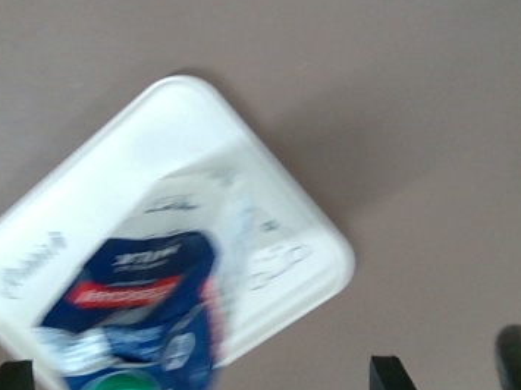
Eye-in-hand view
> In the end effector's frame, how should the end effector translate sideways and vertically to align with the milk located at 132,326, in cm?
The gripper should go 3.8cm left and 2.8cm down.
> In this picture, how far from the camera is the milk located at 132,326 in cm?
That's 26.2cm.
